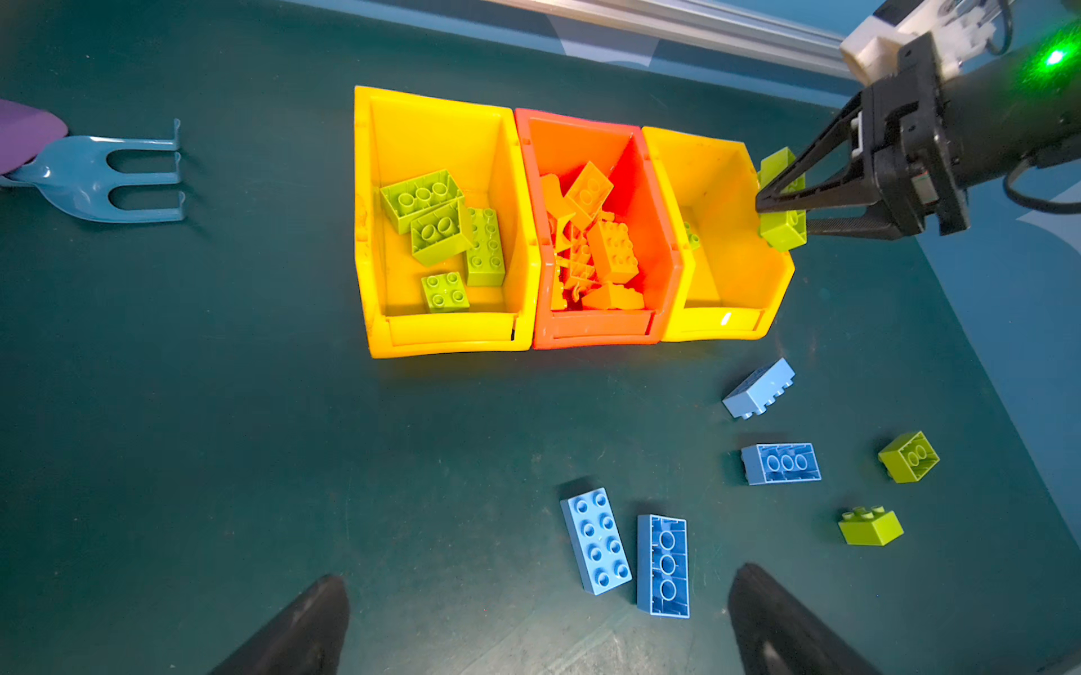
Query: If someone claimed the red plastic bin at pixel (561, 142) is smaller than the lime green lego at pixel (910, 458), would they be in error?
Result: yes
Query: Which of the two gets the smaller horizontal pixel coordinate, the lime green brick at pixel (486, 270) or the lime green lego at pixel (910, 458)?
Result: the lime green brick
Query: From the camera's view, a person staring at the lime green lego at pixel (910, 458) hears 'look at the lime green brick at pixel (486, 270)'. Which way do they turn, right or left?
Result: left
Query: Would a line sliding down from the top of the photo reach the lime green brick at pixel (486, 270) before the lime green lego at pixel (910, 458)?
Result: yes
